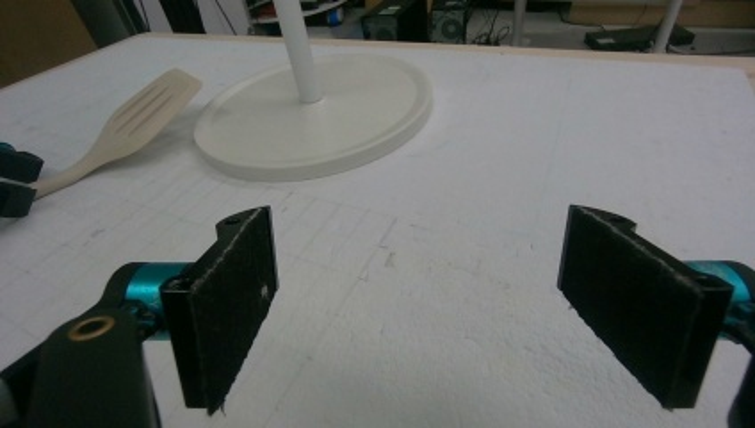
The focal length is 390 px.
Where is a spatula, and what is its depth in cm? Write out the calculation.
Position in the image: (143, 116)
Edges: (61, 187), (190, 75)
Size in pixels = sqrt((190 - 61)^2 + (187 - 75)^2) = 171 px
Actual size ≈ 13.5 cm
Depth = focal length * actual size / size in pixels = 390 * 13.5 / 171 = 30.8 cm
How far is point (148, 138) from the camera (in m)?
0.303
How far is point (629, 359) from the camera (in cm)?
7.7
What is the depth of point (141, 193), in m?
0.284
